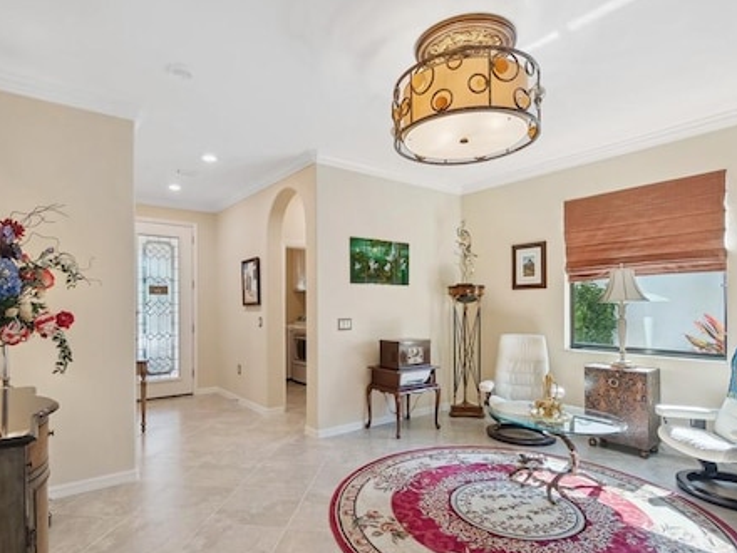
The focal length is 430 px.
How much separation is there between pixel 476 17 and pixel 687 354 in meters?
3.34

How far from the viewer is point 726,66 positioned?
2.90 metres

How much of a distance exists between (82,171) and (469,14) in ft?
8.91

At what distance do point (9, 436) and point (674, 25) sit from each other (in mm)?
3621

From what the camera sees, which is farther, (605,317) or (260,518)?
(605,317)

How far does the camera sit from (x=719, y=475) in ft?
10.1

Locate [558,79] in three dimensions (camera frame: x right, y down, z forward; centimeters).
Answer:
(128, -132, 300)

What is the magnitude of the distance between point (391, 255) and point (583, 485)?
281cm

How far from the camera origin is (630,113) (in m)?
3.55

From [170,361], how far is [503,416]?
473 cm

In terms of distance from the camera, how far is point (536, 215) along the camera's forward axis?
4762 mm

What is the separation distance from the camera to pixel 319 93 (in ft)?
10.1

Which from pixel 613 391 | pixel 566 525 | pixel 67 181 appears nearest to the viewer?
pixel 566 525

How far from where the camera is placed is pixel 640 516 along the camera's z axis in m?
2.58

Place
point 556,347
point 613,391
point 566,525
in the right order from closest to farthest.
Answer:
point 566,525 < point 613,391 < point 556,347

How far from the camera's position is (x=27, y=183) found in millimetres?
2804

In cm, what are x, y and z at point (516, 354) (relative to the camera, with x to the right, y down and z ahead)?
(150, 81, 434)

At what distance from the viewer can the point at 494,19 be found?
218 cm

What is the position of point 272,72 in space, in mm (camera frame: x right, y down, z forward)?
(-628, -1305, 2813)

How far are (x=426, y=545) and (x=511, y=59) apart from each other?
2.49 meters

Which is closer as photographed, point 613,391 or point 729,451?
point 729,451

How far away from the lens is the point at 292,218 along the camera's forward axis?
646 centimetres

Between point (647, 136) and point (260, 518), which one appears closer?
point (260, 518)
